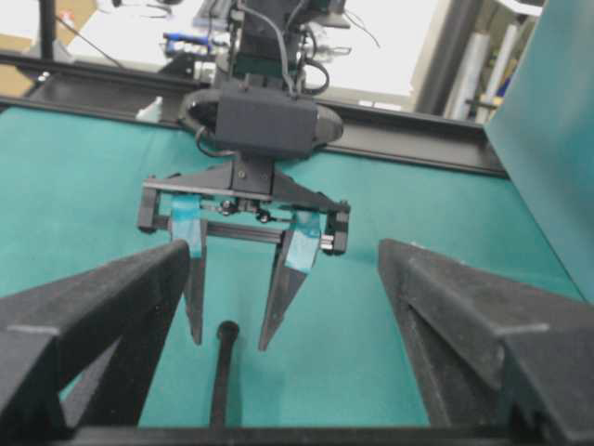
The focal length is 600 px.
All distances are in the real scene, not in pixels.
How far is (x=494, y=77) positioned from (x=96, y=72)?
6.970 ft

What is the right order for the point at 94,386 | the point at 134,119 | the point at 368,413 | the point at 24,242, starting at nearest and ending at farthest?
the point at 94,386, the point at 368,413, the point at 24,242, the point at 134,119

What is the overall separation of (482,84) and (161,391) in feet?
9.12

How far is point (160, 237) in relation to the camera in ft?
2.09

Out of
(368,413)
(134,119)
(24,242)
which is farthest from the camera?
(134,119)

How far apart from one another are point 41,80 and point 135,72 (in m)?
0.14

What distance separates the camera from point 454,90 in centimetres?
295.3

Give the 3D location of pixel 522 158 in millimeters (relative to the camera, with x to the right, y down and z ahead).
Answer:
(324, -108, 863)

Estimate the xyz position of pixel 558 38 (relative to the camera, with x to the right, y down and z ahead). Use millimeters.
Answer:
(354, -263, 813)

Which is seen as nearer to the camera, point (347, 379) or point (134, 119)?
point (347, 379)

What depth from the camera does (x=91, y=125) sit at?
844 mm

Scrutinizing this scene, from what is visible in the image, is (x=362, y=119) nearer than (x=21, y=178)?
No

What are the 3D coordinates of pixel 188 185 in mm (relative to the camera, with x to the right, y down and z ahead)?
(-66, -30, 373)

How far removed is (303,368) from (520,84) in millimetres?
619

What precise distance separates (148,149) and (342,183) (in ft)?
0.86

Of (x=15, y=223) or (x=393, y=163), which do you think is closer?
(x=15, y=223)

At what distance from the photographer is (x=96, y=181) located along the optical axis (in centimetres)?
71.8

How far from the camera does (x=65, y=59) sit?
38.86 inches

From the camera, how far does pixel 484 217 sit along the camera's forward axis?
0.78 meters

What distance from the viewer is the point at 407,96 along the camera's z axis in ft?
4.21

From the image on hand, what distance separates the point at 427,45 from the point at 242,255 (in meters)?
2.48

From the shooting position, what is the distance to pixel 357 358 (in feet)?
1.74

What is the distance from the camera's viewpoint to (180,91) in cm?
96.6
